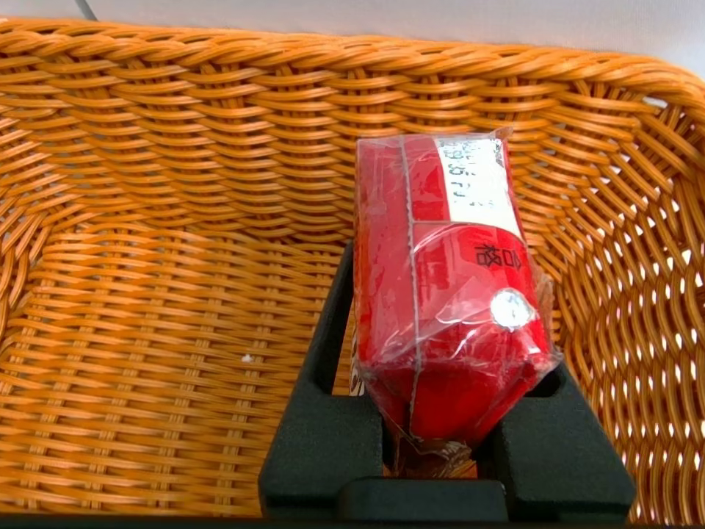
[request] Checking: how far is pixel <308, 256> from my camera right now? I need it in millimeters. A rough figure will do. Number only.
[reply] 241
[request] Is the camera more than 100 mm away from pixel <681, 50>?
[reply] Yes.
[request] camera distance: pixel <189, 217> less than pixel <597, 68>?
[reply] No.
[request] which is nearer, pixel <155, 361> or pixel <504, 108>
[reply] pixel <504, 108>
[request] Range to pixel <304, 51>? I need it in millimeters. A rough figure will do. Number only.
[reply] 168
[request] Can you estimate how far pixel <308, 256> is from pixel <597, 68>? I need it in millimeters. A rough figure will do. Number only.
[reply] 148
